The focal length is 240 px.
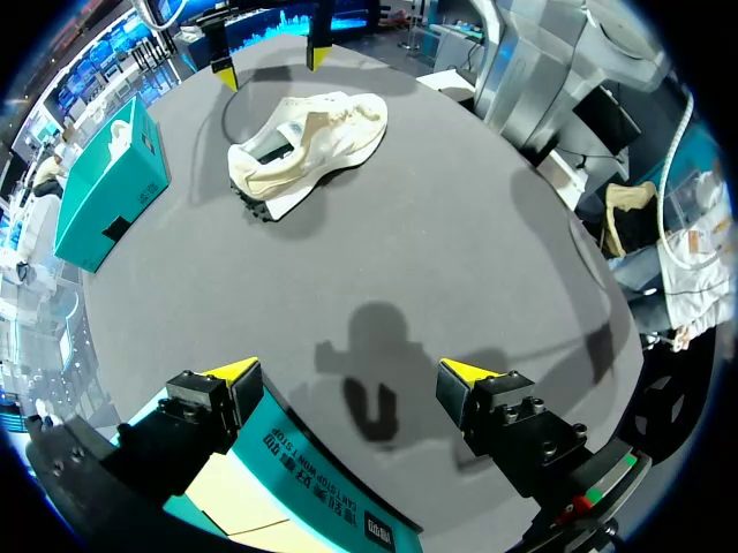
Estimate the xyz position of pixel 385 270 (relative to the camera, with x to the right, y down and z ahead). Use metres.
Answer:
(0.031, -0.008, 0.315)

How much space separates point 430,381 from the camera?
27.6cm

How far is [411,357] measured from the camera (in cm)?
28.5

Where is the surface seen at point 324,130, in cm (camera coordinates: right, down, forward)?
(-4.8, -18.9, 27.6)

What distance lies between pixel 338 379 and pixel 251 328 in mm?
129

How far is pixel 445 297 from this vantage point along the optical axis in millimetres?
306

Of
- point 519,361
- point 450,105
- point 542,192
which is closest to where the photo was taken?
point 519,361

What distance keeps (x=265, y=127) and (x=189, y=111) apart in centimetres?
46.1

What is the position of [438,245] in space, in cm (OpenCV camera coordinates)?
(10.7, -4.2, 32.5)

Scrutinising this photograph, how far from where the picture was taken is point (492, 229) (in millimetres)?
334

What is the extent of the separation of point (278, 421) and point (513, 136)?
0.956m

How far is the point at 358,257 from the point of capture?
0.319 m

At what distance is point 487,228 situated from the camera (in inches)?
13.15

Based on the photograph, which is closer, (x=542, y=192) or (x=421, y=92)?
(x=542, y=192)

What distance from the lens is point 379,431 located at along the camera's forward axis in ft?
0.848

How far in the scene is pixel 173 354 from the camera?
275mm

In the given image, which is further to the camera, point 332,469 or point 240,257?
point 240,257

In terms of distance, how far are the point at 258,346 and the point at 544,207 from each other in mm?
527

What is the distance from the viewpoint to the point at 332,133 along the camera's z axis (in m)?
0.289

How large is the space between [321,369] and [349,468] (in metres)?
0.143

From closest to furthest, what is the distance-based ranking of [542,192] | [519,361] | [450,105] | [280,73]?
[519,361], [542,192], [450,105], [280,73]

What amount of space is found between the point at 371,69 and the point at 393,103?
17.7cm

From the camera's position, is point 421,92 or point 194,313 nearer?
point 194,313
